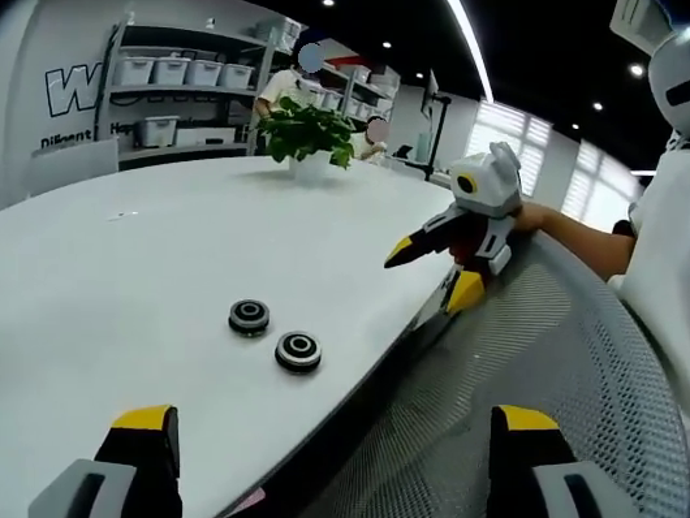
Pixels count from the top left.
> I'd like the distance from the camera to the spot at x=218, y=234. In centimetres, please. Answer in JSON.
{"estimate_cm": 45.4}
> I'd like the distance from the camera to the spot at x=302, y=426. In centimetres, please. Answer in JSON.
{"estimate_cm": 18.8}
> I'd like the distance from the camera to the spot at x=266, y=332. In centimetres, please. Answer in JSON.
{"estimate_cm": 27.5}
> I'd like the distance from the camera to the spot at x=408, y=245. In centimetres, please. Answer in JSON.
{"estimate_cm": 34.2}
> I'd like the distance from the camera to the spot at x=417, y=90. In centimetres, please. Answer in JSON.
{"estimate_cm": 512.6}
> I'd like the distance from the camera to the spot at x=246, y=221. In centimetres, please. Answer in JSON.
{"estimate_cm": 53.1}
